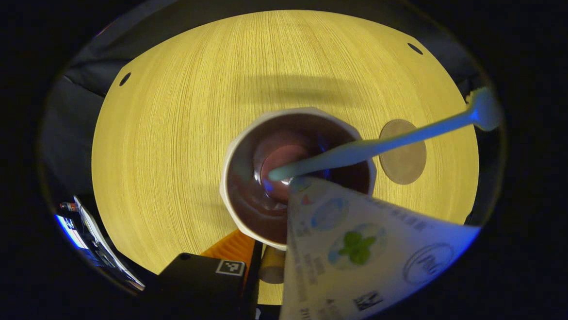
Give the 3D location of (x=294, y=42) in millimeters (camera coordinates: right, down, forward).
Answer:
(28, -313, 266)

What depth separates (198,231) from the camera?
0.236 m

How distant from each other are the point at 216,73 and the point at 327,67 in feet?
0.771

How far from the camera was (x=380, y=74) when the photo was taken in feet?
0.907

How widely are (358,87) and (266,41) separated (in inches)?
9.64

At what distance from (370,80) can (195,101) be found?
38.5 centimetres

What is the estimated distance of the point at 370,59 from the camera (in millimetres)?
277

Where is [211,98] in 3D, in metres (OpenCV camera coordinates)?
(-0.137, -0.133, 0.253)

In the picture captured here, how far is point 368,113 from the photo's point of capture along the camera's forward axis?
0.266m

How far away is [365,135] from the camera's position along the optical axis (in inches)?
10.24

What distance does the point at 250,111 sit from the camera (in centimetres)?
25.4

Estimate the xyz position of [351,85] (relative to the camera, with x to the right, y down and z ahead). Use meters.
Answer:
(0.143, -0.175, 0.267)

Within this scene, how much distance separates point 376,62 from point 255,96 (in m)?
0.342

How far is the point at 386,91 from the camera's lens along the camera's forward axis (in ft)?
0.905

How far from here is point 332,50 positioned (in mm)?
271

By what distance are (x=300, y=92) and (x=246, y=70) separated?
0.122 m

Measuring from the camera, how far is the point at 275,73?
261 mm

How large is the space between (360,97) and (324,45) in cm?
18.2
